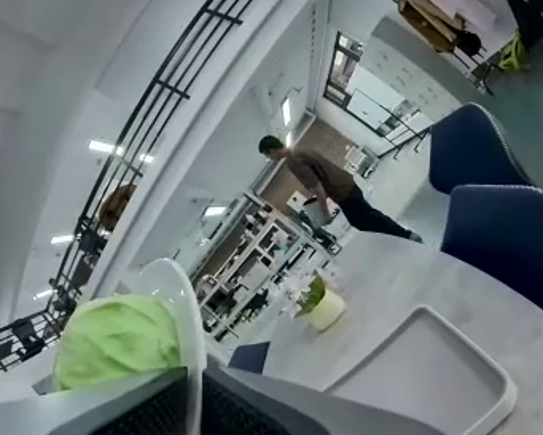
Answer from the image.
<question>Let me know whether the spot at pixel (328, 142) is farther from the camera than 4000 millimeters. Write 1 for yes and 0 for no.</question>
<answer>1</answer>
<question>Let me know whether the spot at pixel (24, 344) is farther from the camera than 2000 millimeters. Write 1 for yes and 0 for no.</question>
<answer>1</answer>
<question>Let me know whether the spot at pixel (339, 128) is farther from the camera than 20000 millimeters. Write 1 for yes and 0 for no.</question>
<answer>0</answer>
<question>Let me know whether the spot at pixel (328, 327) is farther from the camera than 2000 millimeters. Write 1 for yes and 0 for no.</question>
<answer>0</answer>
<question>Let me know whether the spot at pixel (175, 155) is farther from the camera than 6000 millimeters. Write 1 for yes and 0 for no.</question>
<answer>0</answer>
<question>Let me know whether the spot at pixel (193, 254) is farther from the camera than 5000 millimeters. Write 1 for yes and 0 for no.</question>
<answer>0</answer>
